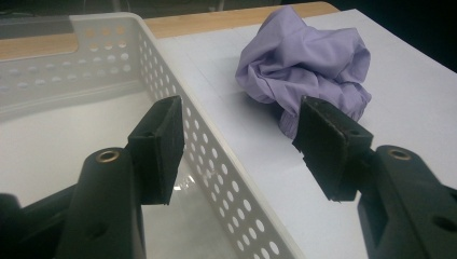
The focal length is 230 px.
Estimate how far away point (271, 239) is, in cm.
14.0
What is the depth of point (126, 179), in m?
0.065
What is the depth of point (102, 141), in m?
0.241
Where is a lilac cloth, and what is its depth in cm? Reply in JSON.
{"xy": [300, 60], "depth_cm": 25.1}
